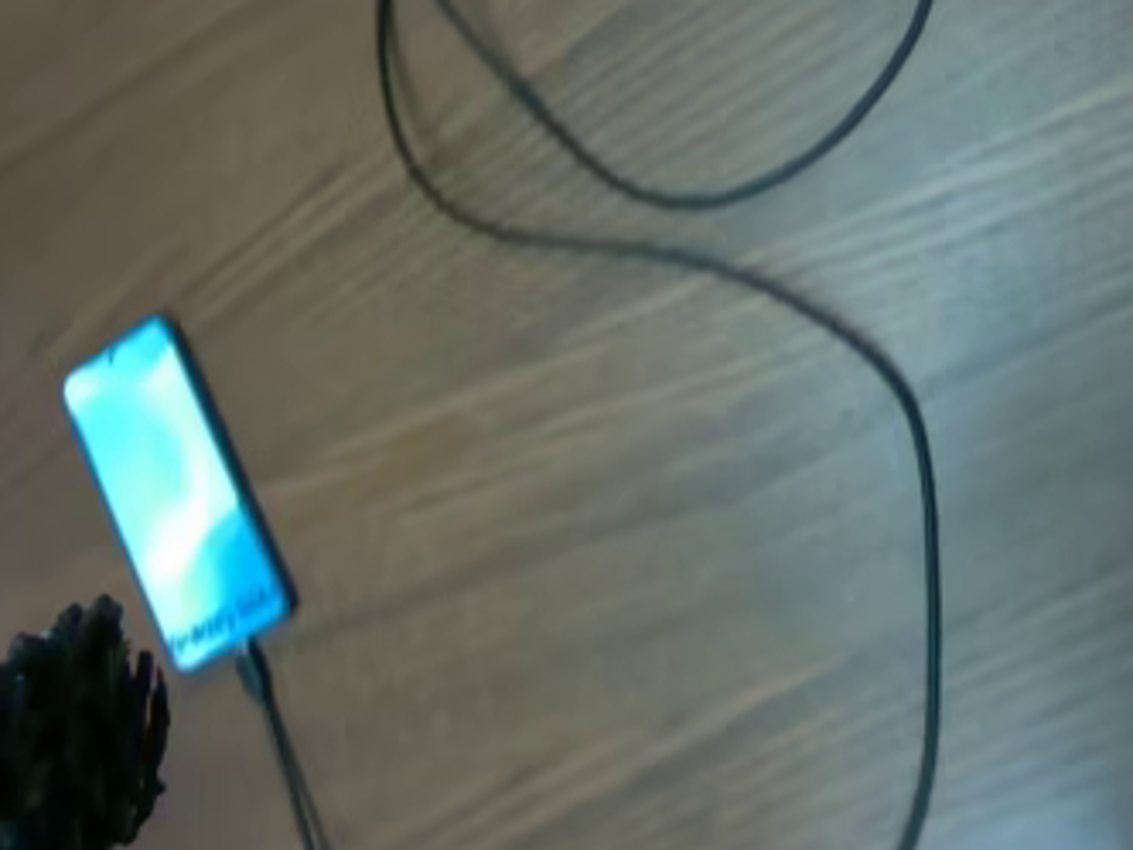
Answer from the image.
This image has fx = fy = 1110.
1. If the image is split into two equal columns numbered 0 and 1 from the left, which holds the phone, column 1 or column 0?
column 0
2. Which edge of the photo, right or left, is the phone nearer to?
left
